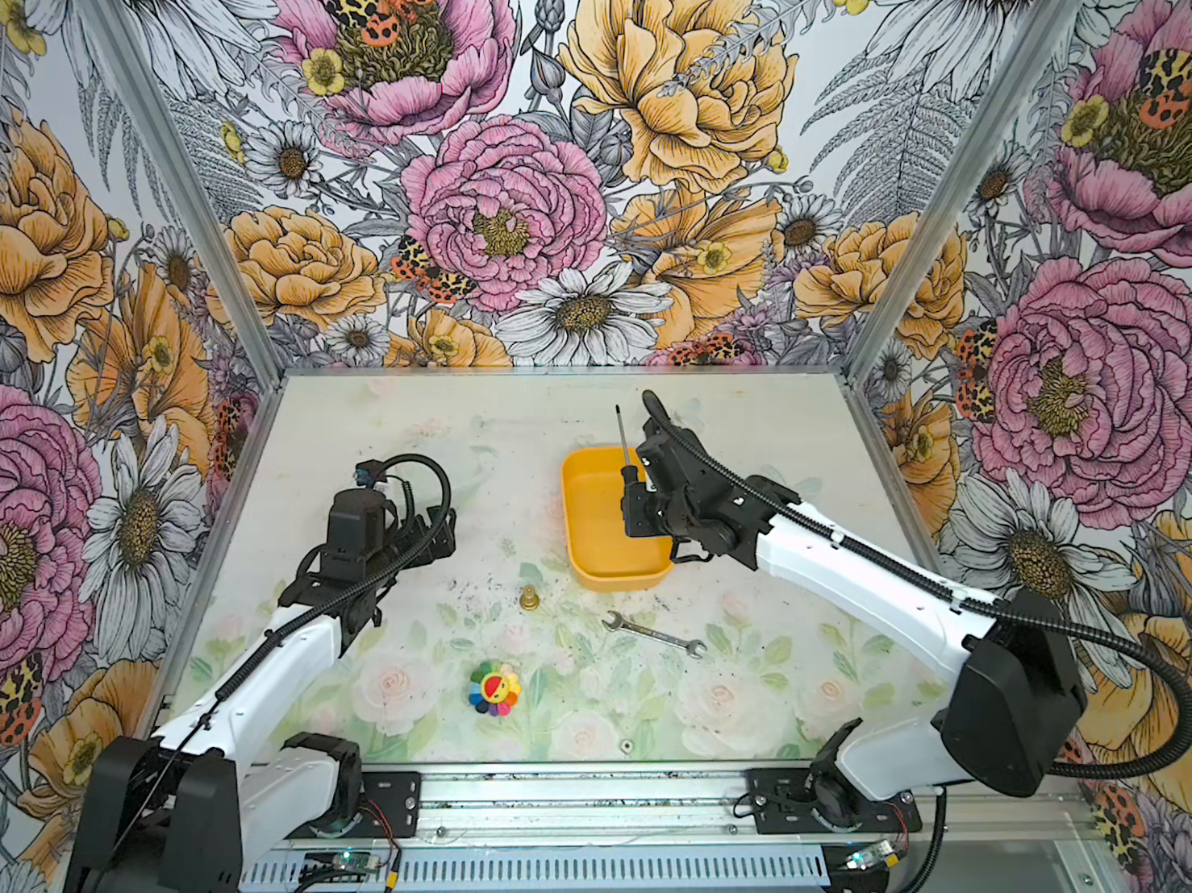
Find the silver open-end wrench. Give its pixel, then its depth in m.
(618, 622), 0.903 m
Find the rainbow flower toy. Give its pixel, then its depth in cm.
(496, 686), 83.4 cm
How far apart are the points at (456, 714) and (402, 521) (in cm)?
28.0
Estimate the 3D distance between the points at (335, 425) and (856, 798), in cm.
96.7
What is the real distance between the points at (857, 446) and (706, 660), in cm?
53.3
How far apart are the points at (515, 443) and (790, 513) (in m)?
0.640
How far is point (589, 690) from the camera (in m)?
0.846
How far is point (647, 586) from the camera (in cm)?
94.0
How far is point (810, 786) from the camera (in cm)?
75.5
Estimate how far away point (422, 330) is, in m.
1.209
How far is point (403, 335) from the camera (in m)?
1.218
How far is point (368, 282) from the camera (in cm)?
111.9
